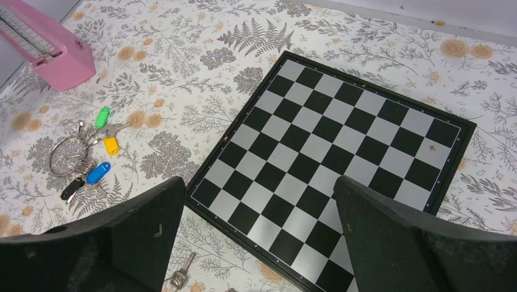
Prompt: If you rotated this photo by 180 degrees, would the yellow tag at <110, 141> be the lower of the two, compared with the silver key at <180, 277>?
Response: Yes

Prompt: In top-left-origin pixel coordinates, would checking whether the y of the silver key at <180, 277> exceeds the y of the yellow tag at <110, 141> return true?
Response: Yes

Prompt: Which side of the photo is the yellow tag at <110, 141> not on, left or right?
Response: Right

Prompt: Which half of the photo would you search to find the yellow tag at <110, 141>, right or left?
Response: Left

